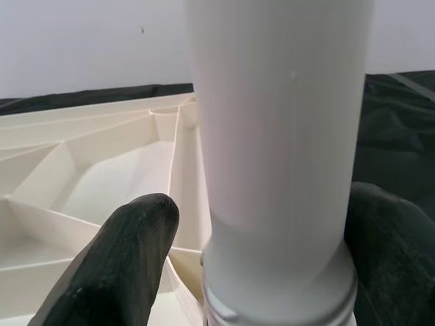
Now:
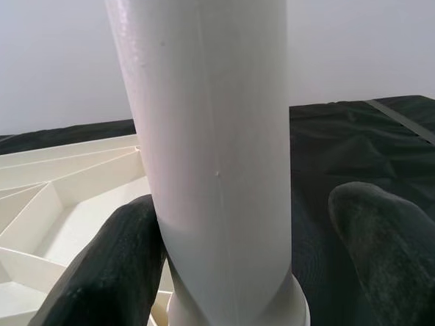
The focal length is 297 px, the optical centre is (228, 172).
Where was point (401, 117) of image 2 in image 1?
[428, 92]
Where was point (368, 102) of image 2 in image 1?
[392, 75]
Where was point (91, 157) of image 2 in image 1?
[104, 119]
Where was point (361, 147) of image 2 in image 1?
[385, 119]
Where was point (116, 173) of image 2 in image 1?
[130, 136]
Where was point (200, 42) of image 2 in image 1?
out of view
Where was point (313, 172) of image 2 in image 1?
hidden
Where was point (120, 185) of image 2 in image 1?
[134, 148]
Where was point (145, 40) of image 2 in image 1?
out of view
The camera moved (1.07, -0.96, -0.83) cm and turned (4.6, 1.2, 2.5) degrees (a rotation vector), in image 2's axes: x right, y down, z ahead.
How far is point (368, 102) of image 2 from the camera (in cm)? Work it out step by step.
In image 1: (392, 75)
Lens distortion: small
With the camera's turn undone = (392, 75) rotated by (-4.6, -1.2, -2.5) degrees = (377, 95)
Shift in x = 377 - 368 = 9 px, too small to triangulate
Estimated depth ≈ 50.4 cm
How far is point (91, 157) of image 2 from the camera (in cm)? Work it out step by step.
In image 1: (104, 119)
Lens distortion: small
With the camera's turn undone = (104, 119) rotated by (-4.6, -1.2, -2.5) degrees = (96, 148)
Shift in y = 148 - 157 = -9 px, too small to triangulate
Estimated depth ≈ 34.5 cm
